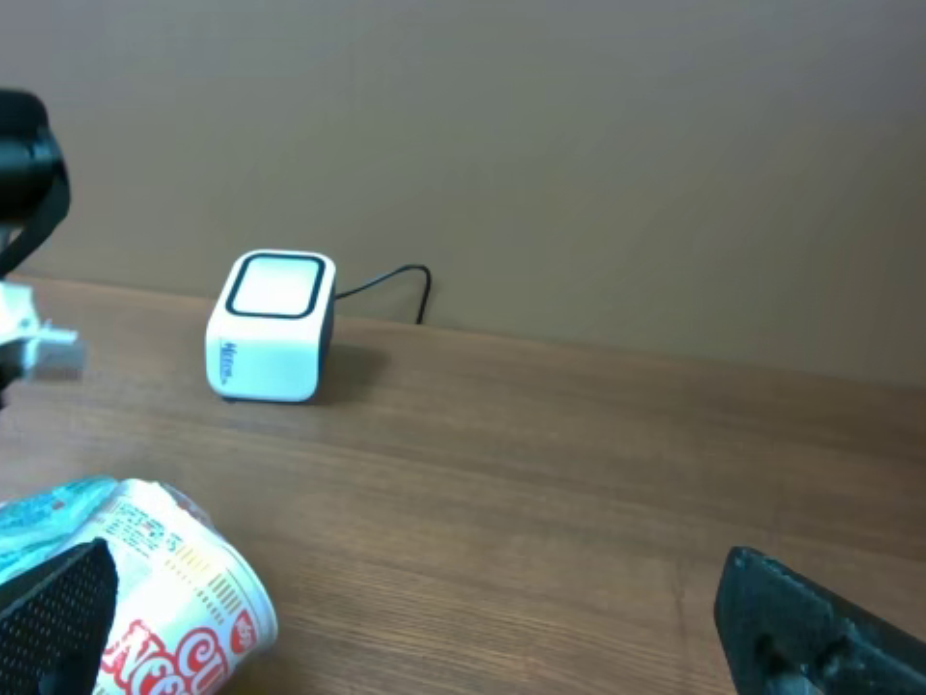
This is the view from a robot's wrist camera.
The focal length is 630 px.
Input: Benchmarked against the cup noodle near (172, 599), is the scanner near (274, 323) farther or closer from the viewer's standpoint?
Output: Farther.
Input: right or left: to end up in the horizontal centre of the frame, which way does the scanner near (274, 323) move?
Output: Right.
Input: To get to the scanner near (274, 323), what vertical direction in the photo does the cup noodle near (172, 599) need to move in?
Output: Up.
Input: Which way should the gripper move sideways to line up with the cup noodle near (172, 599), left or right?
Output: Left.
